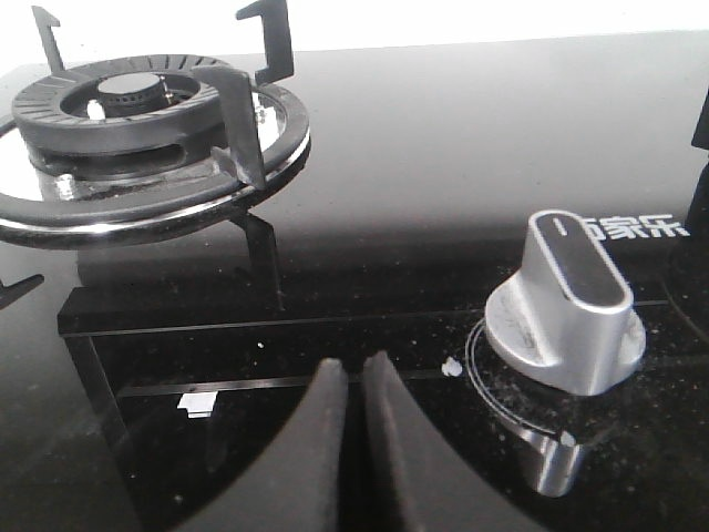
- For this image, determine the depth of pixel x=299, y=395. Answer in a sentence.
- Measured from the camera, pixel x=299, y=395 is 17.0 centimetres away.
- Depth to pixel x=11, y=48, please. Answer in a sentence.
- Seen from the camera, pixel x=11, y=48 lies at a depth of 52.2 centimetres.
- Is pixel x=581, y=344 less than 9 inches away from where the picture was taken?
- Yep
